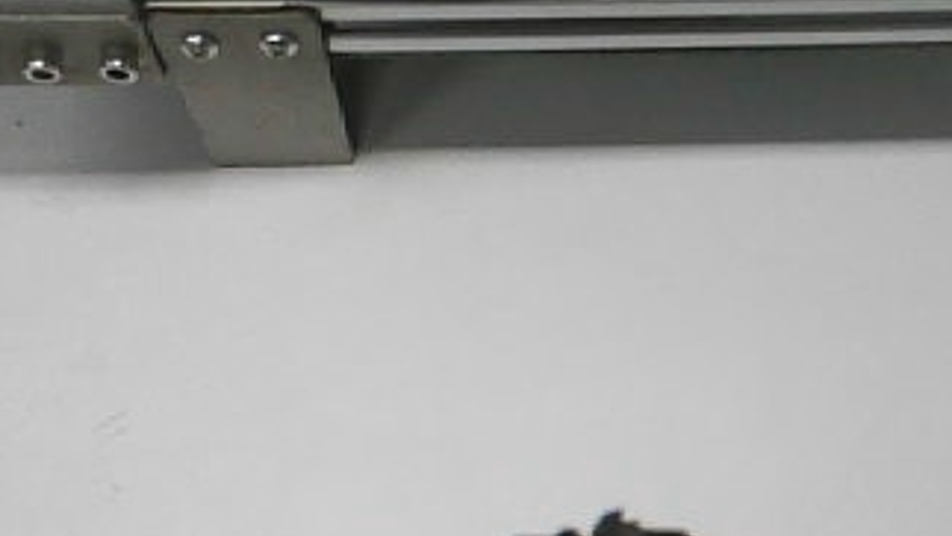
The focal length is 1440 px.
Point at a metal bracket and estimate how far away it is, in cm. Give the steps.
Position in the image: (249, 86)
Endpoints: (176, 90), (335, 87)
Size in the image = sqrt((335 - 176)^2 + (90 - 87)^2) = 159 px
Physical size ≈ 3.4 cm
Depth = focal length * physical size / size in the image = 1440 * 3.4 / 159 = 30.8 cm
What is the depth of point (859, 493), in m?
0.327
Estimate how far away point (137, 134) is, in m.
0.351
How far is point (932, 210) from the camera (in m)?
0.352
